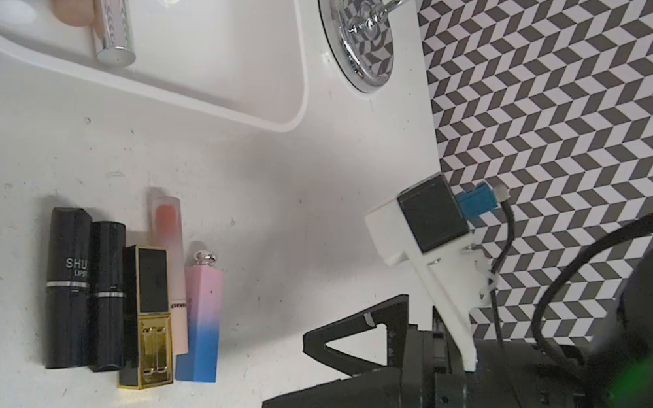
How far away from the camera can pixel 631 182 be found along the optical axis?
2.336ft

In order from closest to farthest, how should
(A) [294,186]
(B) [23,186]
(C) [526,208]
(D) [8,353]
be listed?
(D) [8,353], (B) [23,186], (A) [294,186], (C) [526,208]

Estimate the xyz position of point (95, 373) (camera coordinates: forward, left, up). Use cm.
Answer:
(22.2, 13.0, -9.0)

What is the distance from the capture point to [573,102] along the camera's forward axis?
751 millimetres

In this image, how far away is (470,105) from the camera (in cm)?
82.1

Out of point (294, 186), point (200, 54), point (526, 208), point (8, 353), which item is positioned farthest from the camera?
point (526, 208)

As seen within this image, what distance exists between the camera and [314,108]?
48.7cm

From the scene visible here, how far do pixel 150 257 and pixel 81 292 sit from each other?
4.7 centimetres

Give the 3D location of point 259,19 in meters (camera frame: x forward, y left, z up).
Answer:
(0.369, 0.057, 0.139)

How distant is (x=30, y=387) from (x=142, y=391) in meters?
0.068

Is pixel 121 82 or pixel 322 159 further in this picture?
pixel 322 159

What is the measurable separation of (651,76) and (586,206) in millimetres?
177

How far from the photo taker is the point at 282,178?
41.1 centimetres

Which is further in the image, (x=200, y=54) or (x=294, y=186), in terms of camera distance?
(x=294, y=186)

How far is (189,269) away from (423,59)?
63.1 cm

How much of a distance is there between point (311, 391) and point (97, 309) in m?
0.121

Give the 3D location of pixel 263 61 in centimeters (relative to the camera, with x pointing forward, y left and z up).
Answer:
(37.1, 5.4, 10.9)

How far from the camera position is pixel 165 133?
30.0 cm

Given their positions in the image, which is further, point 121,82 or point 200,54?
point 200,54

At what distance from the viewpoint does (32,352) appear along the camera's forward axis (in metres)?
0.196

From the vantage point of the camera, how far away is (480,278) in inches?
9.60

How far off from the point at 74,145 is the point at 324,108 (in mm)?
308

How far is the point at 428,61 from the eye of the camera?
0.860 meters
